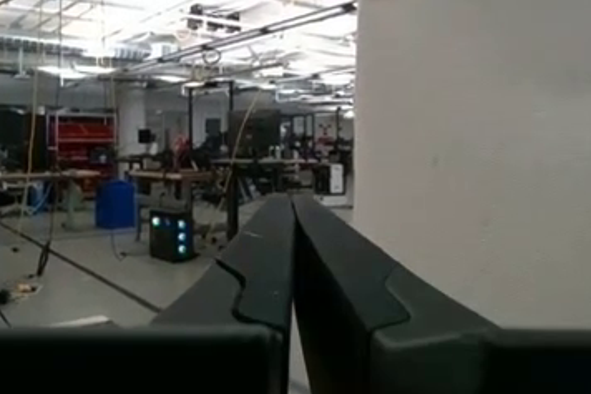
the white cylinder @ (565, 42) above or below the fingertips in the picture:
above
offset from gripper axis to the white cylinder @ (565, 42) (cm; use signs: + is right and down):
9, -2
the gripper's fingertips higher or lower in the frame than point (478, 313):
higher
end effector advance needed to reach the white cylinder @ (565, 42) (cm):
7
